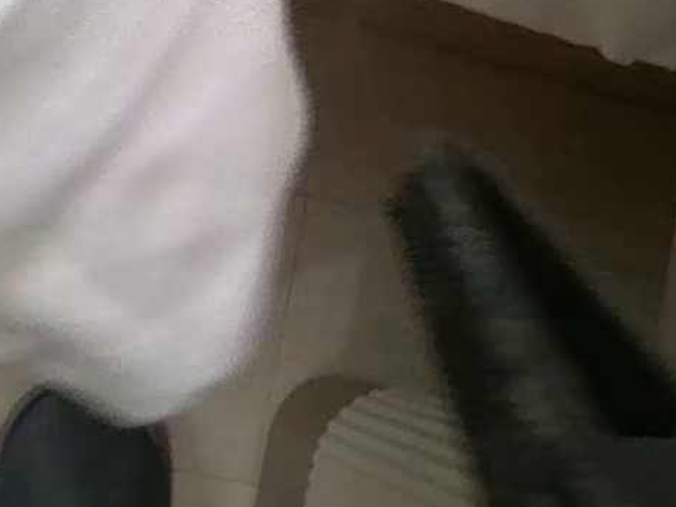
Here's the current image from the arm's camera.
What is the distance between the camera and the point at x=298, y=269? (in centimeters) 72.9
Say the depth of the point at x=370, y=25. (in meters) 0.751
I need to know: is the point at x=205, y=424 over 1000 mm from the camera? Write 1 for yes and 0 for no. 0
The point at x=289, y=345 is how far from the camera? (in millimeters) 726
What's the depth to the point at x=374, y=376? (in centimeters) 75.3
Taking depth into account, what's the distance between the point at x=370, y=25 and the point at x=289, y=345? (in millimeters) 253
